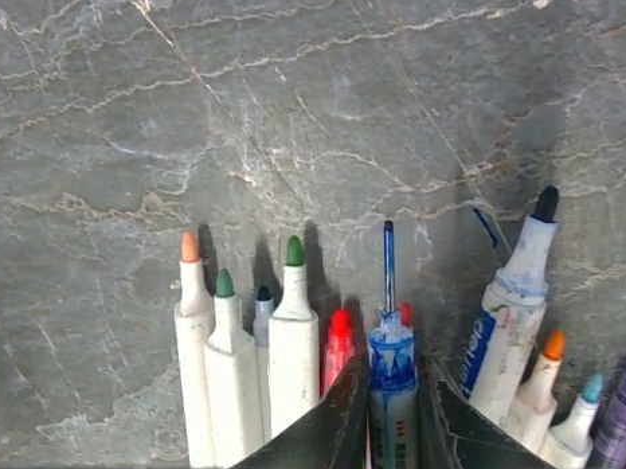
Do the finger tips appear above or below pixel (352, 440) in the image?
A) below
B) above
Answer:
B
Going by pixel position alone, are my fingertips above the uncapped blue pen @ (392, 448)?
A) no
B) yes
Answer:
B
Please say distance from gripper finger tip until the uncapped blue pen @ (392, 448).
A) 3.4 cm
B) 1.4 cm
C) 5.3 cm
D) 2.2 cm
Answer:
A
